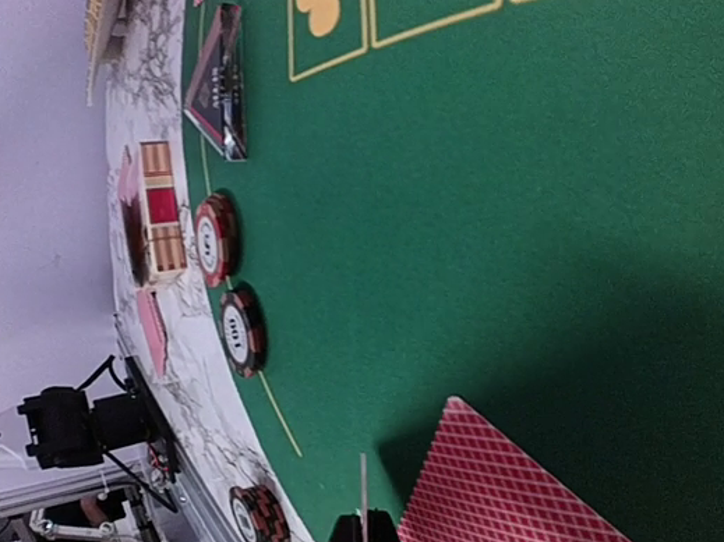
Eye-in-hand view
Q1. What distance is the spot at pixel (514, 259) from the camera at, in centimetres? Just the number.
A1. 9.5

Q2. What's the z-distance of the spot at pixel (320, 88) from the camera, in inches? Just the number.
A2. 5.6

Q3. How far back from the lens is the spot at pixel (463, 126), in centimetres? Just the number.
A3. 10.1

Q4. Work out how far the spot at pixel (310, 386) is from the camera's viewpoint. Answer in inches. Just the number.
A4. 6.8

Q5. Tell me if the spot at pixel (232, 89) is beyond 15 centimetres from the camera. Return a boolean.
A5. true

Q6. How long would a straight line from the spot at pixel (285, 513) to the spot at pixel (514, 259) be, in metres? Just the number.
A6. 0.191

